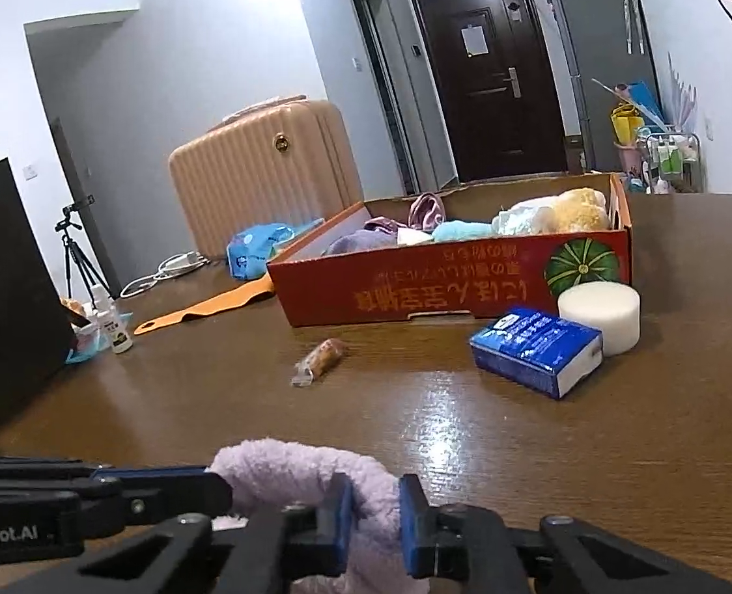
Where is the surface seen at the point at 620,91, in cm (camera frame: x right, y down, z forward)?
(145.1, -126.1, 237.4)

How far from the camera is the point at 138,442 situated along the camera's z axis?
36.4 centimetres

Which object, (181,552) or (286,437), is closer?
(181,552)

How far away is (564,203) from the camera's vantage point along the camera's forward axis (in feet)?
1.539

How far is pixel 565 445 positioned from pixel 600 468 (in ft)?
0.087

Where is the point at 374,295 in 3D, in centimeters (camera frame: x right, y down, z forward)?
(0.8, -0.1, 43.4)

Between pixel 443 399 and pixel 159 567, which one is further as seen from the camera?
pixel 443 399

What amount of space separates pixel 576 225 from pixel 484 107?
4.652 m

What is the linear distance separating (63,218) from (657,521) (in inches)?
127.04

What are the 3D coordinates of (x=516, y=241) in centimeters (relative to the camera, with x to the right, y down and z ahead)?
(11.3, -4.4, 35.4)

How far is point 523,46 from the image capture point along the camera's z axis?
415.1cm

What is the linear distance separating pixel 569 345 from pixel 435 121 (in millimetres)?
4770

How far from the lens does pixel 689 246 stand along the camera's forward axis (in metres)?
0.435

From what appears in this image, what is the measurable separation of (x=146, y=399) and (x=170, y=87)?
3523mm

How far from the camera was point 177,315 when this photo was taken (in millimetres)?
655

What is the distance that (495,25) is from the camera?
13.657 ft

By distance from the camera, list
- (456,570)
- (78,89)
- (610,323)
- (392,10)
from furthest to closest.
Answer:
(392,10)
(78,89)
(610,323)
(456,570)

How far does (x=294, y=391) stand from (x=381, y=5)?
14.712ft

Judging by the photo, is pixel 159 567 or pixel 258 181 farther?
pixel 258 181

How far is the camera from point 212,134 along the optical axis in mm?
764

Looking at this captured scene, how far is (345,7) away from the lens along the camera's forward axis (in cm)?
319.2

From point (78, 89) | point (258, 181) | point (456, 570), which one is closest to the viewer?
point (456, 570)

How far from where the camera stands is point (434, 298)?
0.409 m
